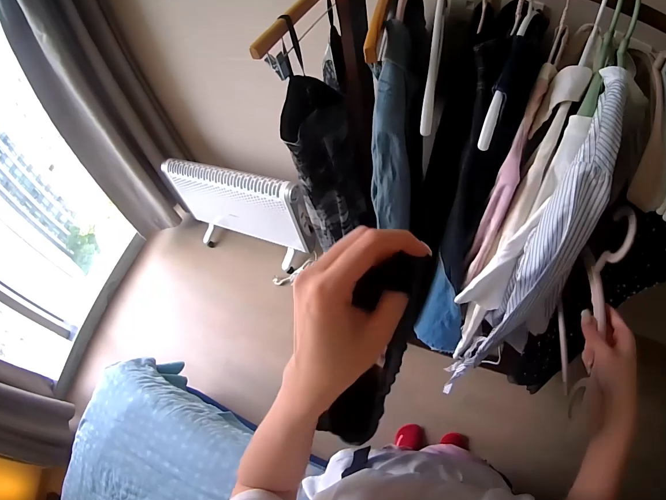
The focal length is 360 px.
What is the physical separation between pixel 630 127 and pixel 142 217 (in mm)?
2065

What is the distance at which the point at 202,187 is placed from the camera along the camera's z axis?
1.52 meters

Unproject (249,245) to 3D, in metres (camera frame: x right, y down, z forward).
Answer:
(-0.429, -0.022, 1.811)

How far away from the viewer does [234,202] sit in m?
1.52

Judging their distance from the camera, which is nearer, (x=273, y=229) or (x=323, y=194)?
(x=323, y=194)

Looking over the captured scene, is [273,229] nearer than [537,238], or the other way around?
[537,238]

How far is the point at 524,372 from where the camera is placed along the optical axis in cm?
104.0

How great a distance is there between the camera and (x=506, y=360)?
1.13 metres

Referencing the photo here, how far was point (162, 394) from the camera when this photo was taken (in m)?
0.94

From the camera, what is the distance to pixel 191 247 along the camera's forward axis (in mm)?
1875

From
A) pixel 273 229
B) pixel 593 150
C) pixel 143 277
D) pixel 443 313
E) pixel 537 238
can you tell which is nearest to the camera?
pixel 593 150

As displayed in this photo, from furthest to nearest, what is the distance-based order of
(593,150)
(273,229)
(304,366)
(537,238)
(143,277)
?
(143,277), (273,229), (537,238), (593,150), (304,366)

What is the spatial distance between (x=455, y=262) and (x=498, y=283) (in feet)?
0.28

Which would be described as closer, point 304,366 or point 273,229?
point 304,366

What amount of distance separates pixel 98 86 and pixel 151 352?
4.201 feet

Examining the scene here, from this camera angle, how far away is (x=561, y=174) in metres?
0.34

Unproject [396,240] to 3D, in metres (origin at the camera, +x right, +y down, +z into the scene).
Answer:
(0.039, -0.006, 0.214)

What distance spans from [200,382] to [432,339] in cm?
118.3

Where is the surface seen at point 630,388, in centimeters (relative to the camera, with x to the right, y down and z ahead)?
(30.2, 14.8, 25.3)

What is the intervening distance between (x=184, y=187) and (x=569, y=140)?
1.63 metres

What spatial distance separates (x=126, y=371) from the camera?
98.8cm

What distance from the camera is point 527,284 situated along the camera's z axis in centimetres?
42.4

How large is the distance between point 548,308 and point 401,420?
0.93 metres
